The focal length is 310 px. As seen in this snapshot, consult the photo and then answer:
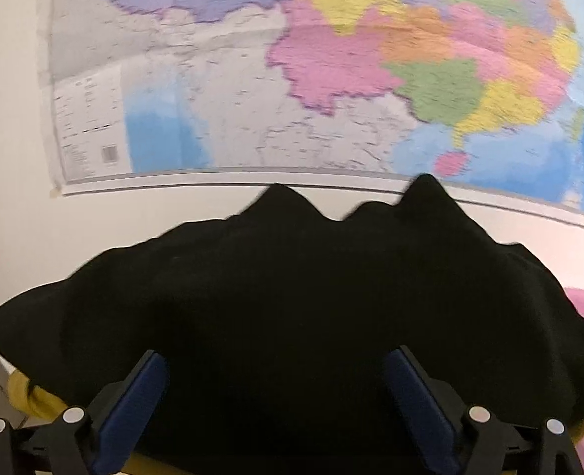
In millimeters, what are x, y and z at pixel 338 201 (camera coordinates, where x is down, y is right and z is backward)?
(-36, 46, -297)

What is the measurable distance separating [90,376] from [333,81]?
0.936ft

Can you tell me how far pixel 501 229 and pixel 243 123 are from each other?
0.956 ft

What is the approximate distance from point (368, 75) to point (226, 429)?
281 millimetres

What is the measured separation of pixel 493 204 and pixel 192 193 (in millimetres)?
324

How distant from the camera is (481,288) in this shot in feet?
0.456

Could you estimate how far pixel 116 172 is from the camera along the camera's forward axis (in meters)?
0.319

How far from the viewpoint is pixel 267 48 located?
243mm

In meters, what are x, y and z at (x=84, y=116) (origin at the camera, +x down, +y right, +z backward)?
(-0.158, -0.250, -0.290)

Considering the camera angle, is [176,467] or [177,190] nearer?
[176,467]

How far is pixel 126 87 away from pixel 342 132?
0.237 meters

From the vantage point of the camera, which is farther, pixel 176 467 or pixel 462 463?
pixel 176 467

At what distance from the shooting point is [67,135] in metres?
0.304

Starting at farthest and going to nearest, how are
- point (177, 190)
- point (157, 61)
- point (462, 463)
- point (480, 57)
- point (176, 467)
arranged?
point (177, 190), point (157, 61), point (480, 57), point (176, 467), point (462, 463)

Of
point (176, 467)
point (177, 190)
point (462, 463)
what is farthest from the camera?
point (177, 190)

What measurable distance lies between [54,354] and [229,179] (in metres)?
0.233

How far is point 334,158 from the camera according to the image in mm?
281

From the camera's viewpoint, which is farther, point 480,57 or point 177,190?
point 177,190

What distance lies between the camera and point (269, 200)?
0.782 feet

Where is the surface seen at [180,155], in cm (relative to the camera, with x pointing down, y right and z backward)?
(-9.0, -11.7, -30.1)

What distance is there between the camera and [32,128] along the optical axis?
0.303 metres

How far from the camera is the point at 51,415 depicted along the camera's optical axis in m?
0.130

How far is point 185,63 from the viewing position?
0.256 metres
